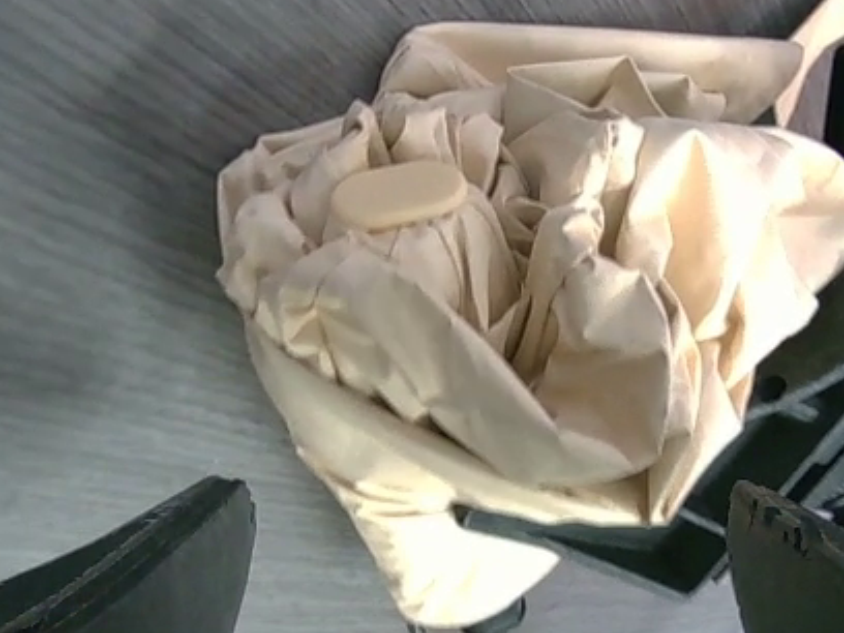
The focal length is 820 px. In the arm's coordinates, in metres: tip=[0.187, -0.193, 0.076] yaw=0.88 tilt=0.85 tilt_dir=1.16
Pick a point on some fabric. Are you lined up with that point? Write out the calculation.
Fabric: pixel (538, 354)
Where the gripper would land if lowered vertically: (272, 357)
Offset right in the picture ~ 0.018 m
Offset up in the picture ~ 0.020 m
Picture right, in the arm's axes = (cos(yaw), sin(yaw)) = (cos(0.88), sin(0.88)) = (0.637, 0.771)
Picture up, in the arm's axes = (-sin(yaw), cos(yaw)) = (-0.771, 0.637)
Move = offset right * picture right + offset up * picture up = 0.018 * (0.637, 0.771) + 0.020 * (-0.771, 0.637) = (-0.004, 0.027) m
Target = tip + move = (0.187, -0.193) + (-0.004, 0.027) = (0.183, -0.166) m
Length of the move = sqrt((-0.004)**2 + 0.027**2) = 0.027 m
Lined up (within 0.02 m)? 0.027 >= 0.02, so no
